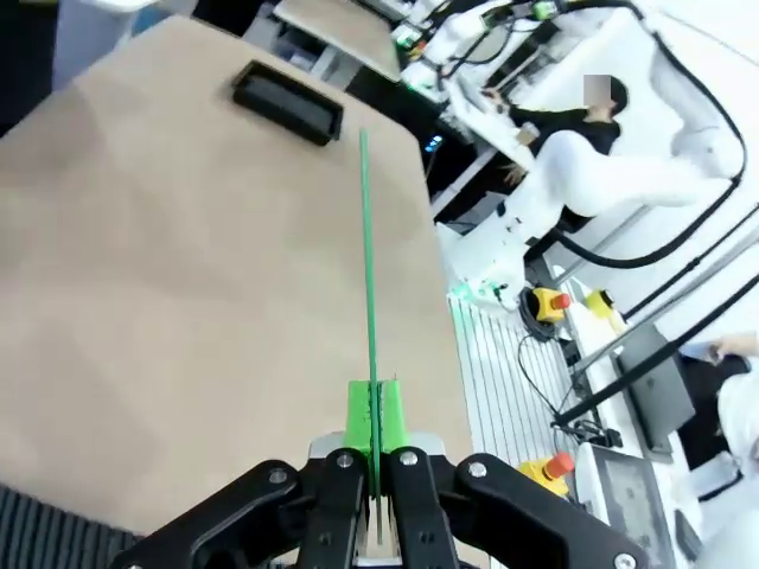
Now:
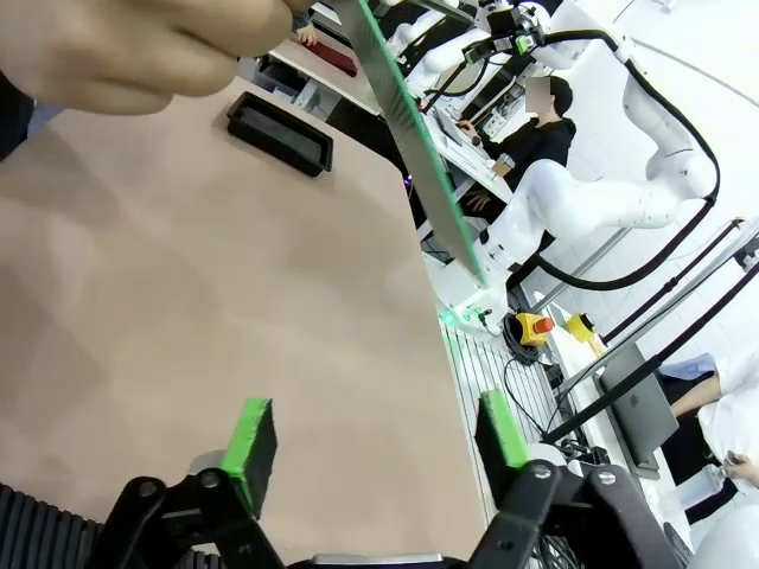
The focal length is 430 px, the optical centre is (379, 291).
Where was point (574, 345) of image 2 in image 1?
[593, 322]
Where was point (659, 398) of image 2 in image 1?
[676, 382]
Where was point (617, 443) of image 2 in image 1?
[631, 426]
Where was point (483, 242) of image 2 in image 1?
[500, 215]
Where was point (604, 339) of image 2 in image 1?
[624, 316]
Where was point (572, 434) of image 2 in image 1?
[588, 415]
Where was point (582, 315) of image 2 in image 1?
[602, 292]
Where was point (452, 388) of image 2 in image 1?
[459, 366]
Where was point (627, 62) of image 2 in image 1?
[654, 33]
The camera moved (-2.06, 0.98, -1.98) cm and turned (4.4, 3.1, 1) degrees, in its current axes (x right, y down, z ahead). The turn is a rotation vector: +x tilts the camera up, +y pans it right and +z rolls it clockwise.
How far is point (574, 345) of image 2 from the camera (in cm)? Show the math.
Same point in image 1: (593, 322)
Lens distortion: too large to triangulate
Depth by eye ≈ 124.6 cm
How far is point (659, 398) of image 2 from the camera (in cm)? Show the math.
Same point in image 1: (676, 382)
Lens distortion: too large to triangulate
Depth by eye ≈ 90.9 cm
